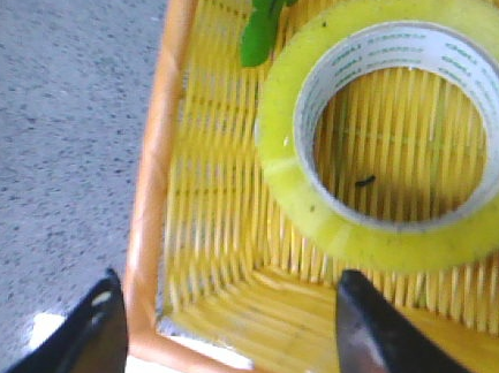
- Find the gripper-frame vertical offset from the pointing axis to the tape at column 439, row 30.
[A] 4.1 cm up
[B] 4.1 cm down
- A
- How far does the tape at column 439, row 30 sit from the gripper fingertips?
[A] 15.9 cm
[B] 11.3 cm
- A
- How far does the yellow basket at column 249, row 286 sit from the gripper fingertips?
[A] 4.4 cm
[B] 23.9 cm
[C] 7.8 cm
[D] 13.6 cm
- D
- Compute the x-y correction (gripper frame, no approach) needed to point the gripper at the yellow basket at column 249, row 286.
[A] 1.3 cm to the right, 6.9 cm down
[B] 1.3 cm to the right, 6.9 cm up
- A
